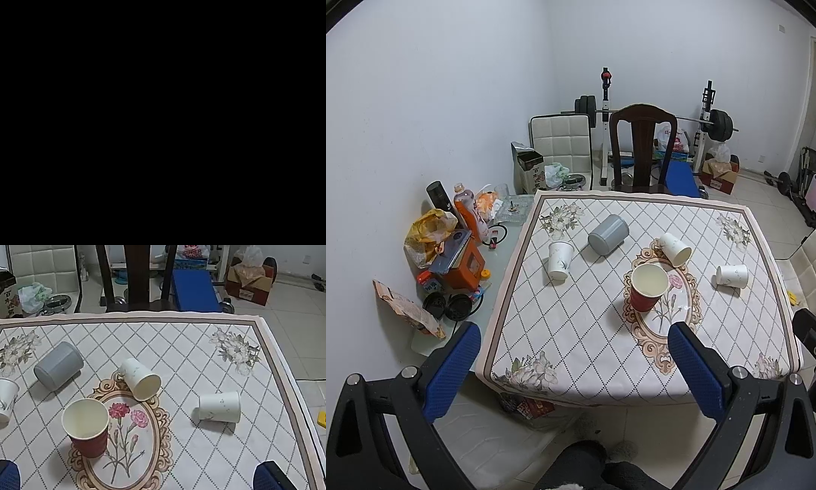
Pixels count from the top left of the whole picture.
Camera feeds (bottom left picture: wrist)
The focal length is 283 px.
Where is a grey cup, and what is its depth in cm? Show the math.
Location: (58, 364)
Opposite edges: (41, 383), (78, 350)
Apparent size = √((78 - 41)² + (383 - 350)²) = 50 px
Physical size ≈ 11.9 cm
Depth = focal length · physical size / apparent size = 283 · 11.9 / 50 = 67.4 cm
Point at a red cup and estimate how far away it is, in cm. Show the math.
Location: (88, 427)
Opposite edges: (70, 438), (109, 417)
Apparent size = √((109 - 70)² + (438 - 417)²) = 44 px
Physical size ≈ 8.0 cm
Depth = focal length · physical size / apparent size = 283 · 8.0 / 44 = 51.5 cm
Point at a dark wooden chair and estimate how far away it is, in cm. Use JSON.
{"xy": [136, 254], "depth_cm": 130.3}
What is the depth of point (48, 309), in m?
1.408
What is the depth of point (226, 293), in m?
2.256
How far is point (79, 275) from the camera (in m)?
1.498
